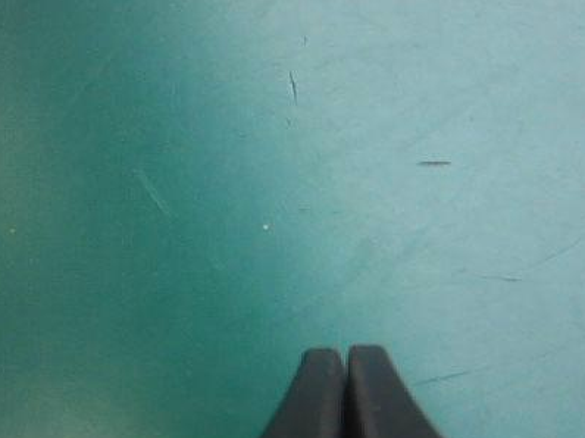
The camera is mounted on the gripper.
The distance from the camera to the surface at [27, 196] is 19.8 centimetres.
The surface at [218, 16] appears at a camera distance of 20.8 centimetres.
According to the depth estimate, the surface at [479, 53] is 20.1 centimetres from the camera.
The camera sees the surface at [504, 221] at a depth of 18.9 centimetres.
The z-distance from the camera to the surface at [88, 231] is 19.4 centimetres.
